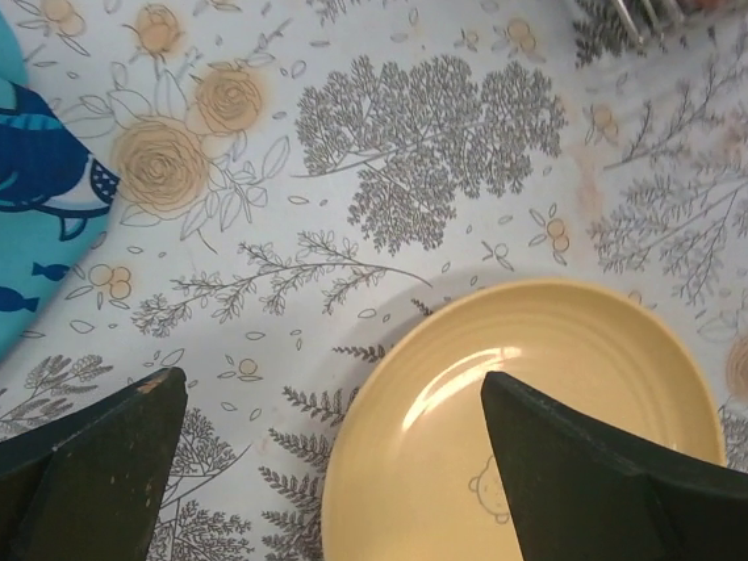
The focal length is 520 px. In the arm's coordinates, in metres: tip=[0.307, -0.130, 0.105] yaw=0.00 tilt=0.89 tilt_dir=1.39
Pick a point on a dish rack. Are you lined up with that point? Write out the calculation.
Dish rack: at (651, 20)
Where the gripper would land if lowered straight down: (294, 358)
Gap right in the picture ≈ 0.174 m
Gap up in the picture ≈ 0.167 m
Picture right, in the arm's axes = (cos(yaw), sin(yaw)) = (cos(0.00), sin(0.00)) = (1.000, 0.000)
Picture up, in the arm's axes = (-sin(yaw), cos(yaw)) = (0.000, 1.000)
Move = gap right × picture right + gap up × picture up = 0.174 × (1.000, 0.000) + 0.167 × (0.000, 1.000) = (0.174, 0.167) m
Goal = tip + move = (0.307, -0.130) + (0.174, 0.167) = (0.481, 0.037) m
Distance to move = √(0.174² + 0.167²) = 0.241 m
Lined up (within 0.02 m)? 0.241 ≥ 0.02, so no
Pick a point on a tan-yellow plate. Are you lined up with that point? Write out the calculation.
Tan-yellow plate: at (422, 555)
Where the gripper would land if lowered straight down: (294, 358)
Gap right in the picture ≈ 0.061 m
Gap up in the picture ≈ -0.092 m
Picture right, in the arm's axes = (cos(yaw), sin(yaw)) = (cos(0.00), sin(0.00)) = (1.000, 0.000)
Picture up, in the arm's axes = (-sin(yaw), cos(yaw)) = (0.000, 1.000)
Move = gap right × picture right + gap up × picture up = 0.061 × (1.000, 0.000) + (-0.092) × (0.000, 1.000) = (0.061, -0.092) m
Goal = tip + move = (0.307, -0.130) + (0.061, -0.092) = (0.368, -0.222) m
Distance to move = √(0.061² + (-0.092)²) = 0.110 m
Lined up (within 0.02 m)? 0.110 ≥ 0.02, so no
